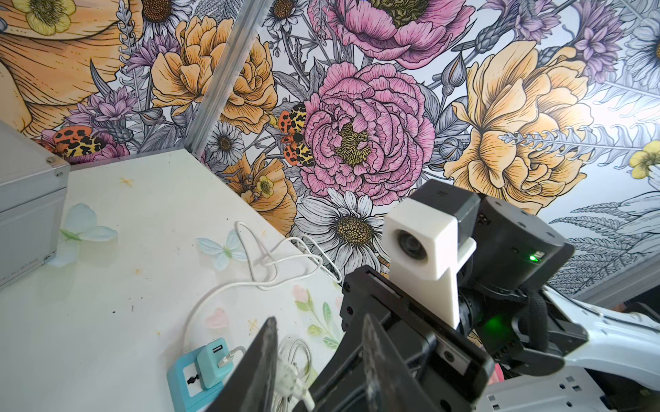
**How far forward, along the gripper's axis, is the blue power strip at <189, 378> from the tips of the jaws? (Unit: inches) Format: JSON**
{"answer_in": 4.2}

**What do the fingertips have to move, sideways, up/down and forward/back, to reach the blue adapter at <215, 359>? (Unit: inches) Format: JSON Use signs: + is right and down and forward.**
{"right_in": -5.3, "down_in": 8.4, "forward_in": 4.4}

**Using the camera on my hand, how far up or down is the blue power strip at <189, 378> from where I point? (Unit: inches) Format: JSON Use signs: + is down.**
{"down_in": 9.5}

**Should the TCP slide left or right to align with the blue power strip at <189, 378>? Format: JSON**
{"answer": "left"}

